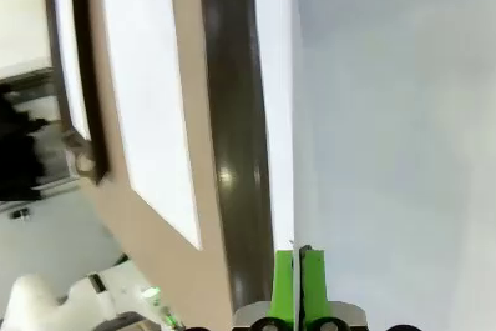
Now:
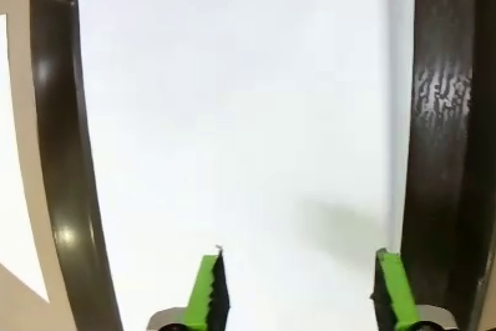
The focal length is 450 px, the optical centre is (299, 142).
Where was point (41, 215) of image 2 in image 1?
[204, 164]
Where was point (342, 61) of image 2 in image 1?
out of view
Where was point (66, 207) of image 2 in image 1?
[231, 158]
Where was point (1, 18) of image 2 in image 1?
out of view
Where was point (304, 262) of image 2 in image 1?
[487, 244]
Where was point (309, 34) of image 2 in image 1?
out of view
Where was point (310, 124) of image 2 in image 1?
out of view
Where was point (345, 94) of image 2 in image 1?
out of view
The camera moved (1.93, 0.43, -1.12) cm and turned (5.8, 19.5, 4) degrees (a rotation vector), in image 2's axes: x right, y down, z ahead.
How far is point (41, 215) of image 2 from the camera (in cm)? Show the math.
Match in image 1: (204, 164)
Lens distortion: too large to triangulate
Depth by eye ≈ 36.3 cm
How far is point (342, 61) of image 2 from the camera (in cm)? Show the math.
Match in image 1: out of view, so can't triangulate
Depth by eye ≈ 17.8 cm
